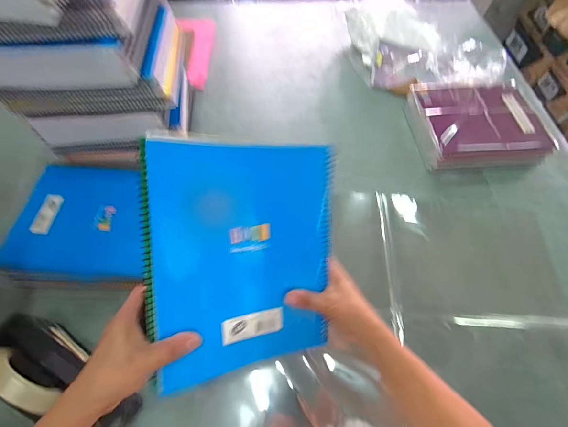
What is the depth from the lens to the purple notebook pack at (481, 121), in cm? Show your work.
Opposite edges: (409, 126), (545, 126)
Actual span across the view ≈ 30.8 cm
Apparent span = 545 - 409 = 136 px
Focal length ≈ 300 px
Distance = focal length * actual span / apparent span = 300 * 30.8 / 136 = 67.9 cm
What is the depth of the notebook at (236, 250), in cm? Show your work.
Opposite edges: (168, 137), (168, 394)
Actual span across the view ≈ 28.6 cm
Apparent span = 394 - 137 = 257 px
Distance = focal length * actual span / apparent span = 300 * 28.6 / 257 = 33.4 cm
